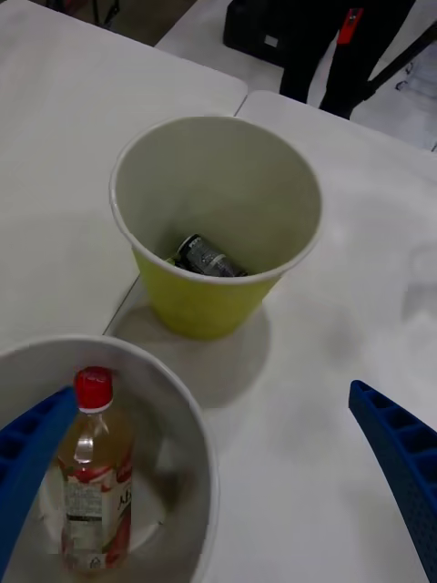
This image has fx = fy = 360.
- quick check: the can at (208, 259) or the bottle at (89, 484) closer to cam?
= bottle
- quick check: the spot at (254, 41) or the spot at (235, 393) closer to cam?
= spot at (235, 393)
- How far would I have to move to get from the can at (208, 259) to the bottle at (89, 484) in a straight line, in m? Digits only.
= 0.300
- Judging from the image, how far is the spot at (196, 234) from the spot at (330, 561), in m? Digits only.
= 0.442
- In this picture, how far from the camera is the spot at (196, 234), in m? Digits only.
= 0.519
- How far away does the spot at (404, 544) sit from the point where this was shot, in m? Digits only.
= 0.429
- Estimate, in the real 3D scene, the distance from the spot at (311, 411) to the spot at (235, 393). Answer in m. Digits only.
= 0.107
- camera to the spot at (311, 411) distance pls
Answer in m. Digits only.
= 0.483
